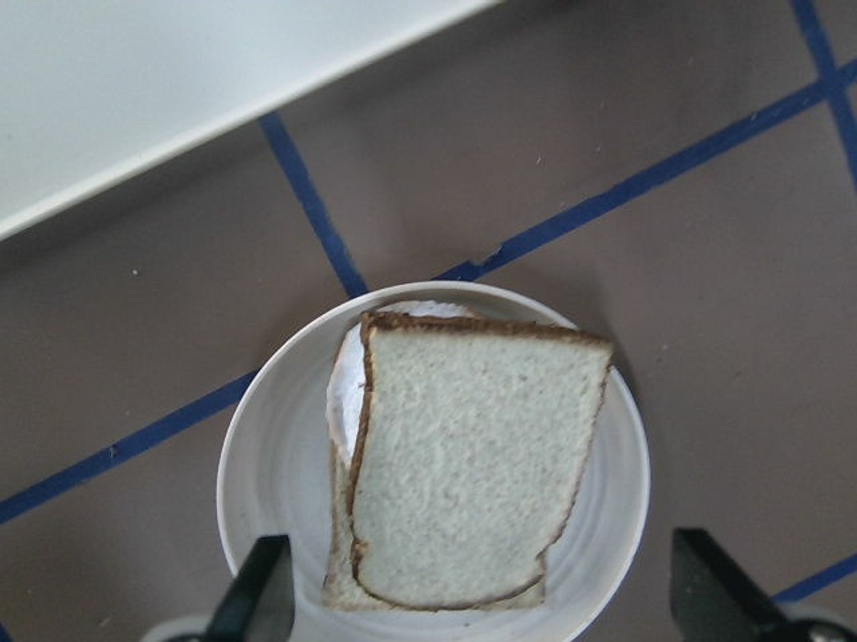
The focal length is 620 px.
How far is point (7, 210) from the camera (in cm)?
27.2
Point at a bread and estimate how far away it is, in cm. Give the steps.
Position in the image: (480, 408)
Opposite edges: (354, 454), (580, 477)
Apparent span = √((580 - 354)² + (477 - 454)²) = 227 px
True span ≈ 10.2 cm
Distance from the camera = focal length · true span / apparent span = 620 · 10.2 / 227 = 27.9 cm
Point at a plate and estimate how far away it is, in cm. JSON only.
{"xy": [272, 474], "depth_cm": 29.4}
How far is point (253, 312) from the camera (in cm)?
29.3
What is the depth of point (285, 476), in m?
0.30
